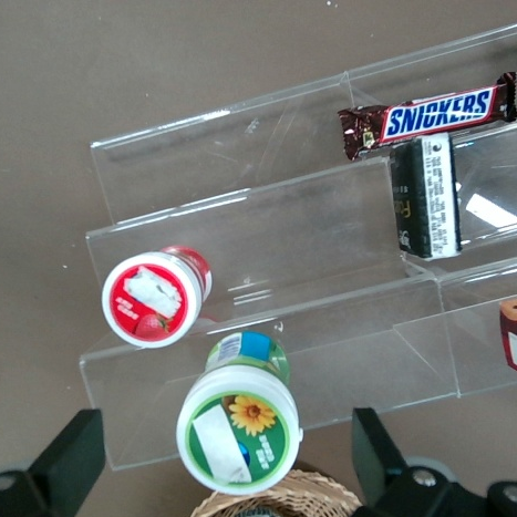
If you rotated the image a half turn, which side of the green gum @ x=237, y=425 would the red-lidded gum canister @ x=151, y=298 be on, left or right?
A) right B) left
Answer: A
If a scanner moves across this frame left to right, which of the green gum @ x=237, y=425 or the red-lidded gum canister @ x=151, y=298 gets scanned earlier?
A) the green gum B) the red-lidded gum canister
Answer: B
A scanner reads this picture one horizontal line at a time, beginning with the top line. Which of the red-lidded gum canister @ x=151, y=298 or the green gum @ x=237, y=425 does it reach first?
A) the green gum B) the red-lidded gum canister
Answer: B
